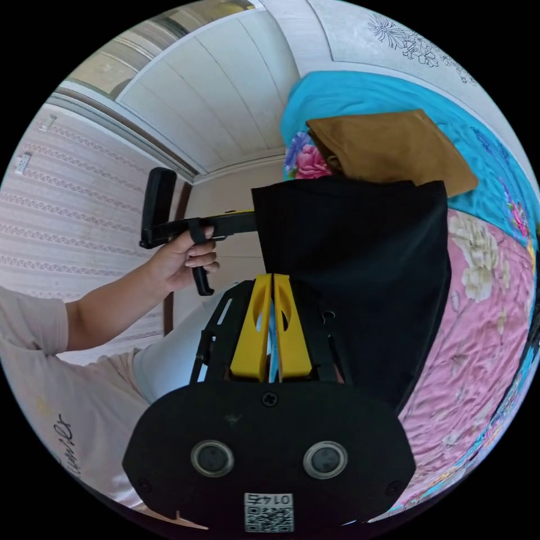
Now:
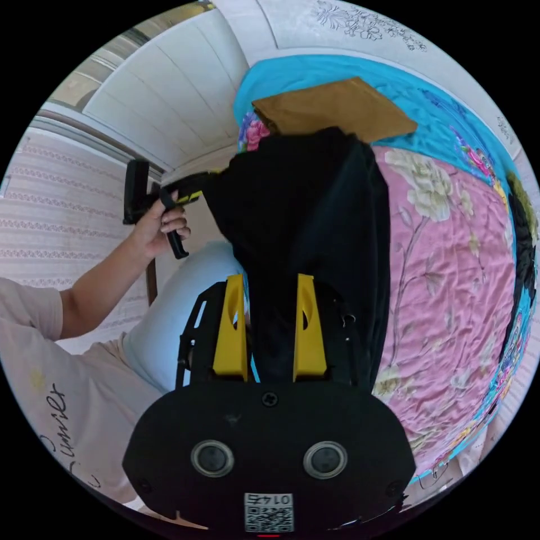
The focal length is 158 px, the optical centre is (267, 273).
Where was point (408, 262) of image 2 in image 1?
[443, 348]
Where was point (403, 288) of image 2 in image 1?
[431, 371]
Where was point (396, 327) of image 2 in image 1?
[413, 402]
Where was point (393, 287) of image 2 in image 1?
[424, 370]
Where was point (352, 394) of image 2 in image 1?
on the gripper
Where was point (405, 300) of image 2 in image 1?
[429, 381]
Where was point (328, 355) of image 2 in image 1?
on the gripper
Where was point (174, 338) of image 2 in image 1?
hidden
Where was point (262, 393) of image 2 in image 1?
on the gripper
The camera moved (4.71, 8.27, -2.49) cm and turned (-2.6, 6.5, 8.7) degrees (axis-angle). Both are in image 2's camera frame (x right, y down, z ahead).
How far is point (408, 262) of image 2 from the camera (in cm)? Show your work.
Same point in image 1: (443, 348)
Lens distortion: too large to triangulate
Depth by eye ~ 18.6 cm
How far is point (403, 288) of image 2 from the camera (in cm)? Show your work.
Same point in image 1: (431, 371)
Lens distortion: too large to triangulate
Depth by eye ~ 19.0 cm
